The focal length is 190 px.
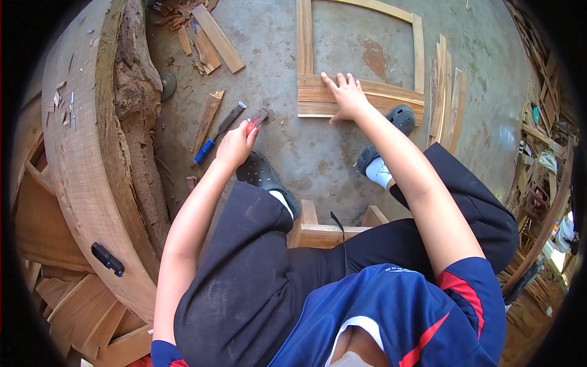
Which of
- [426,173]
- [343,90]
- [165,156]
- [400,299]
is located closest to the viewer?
[400,299]

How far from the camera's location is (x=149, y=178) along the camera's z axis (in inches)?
15.38

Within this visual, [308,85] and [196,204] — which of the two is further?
[308,85]

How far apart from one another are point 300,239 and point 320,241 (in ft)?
0.19

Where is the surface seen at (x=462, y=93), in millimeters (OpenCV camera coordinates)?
(695, -402, 472)

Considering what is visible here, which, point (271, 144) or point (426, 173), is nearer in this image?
point (426, 173)

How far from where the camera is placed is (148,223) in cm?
38.7

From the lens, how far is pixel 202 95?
17.46 inches

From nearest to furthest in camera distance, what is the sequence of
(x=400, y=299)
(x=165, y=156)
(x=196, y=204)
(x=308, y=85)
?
(x=400, y=299)
(x=196, y=204)
(x=308, y=85)
(x=165, y=156)

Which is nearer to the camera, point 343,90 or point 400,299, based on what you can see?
point 400,299

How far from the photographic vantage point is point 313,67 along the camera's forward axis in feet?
1.44

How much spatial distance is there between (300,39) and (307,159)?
14.19 inches

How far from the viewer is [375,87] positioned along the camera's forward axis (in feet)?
1.49

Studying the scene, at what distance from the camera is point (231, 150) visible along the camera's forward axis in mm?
397

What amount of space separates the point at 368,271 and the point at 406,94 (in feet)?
1.75

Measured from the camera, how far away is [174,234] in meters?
0.29

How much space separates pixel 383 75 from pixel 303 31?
0.901ft

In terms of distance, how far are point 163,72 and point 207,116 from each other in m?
0.23

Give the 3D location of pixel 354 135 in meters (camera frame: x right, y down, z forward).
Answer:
(0.176, -0.167, 0.543)

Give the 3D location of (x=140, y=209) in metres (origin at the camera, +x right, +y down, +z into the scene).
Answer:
(-0.409, 0.051, 0.363)

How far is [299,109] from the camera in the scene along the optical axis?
0.47 meters

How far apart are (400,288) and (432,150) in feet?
1.00

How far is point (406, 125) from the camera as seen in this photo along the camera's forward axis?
0.43m
